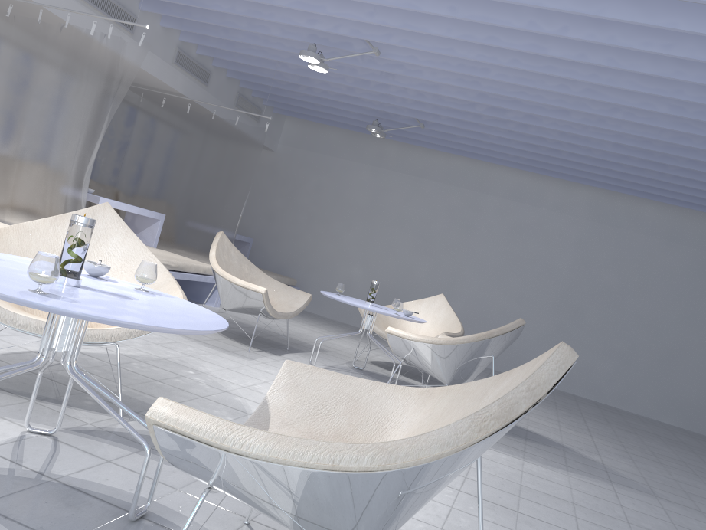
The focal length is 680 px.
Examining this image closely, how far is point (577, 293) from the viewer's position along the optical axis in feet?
27.4

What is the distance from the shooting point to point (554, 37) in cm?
442

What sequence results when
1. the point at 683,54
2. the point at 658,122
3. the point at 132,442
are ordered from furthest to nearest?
the point at 658,122 → the point at 683,54 → the point at 132,442

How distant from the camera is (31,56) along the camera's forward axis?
16.2 ft

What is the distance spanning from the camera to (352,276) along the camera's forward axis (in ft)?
30.0

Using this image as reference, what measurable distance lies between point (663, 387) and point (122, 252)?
705 centimetres

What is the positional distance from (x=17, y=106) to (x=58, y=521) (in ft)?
13.4

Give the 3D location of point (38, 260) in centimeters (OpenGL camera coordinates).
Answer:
(-71, 1, -154)

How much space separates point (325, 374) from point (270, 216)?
766 cm

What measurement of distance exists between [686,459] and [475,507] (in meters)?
3.73

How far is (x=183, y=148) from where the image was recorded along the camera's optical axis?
7.07 metres

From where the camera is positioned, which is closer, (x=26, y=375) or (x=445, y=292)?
(x=26, y=375)

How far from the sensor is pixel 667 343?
803 centimetres

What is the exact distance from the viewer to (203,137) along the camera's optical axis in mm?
7001

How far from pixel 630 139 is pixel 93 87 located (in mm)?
4383

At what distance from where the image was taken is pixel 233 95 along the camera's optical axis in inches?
317

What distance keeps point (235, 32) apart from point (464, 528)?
5106 mm

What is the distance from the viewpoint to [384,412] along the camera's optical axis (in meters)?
1.89

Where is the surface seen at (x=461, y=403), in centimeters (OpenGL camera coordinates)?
(28, -35, -173)

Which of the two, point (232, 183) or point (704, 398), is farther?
point (704, 398)

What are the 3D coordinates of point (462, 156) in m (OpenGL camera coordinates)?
(1.43, 1.41, -8.86)

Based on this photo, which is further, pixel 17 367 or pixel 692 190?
pixel 692 190

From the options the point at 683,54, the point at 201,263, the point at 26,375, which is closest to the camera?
the point at 26,375
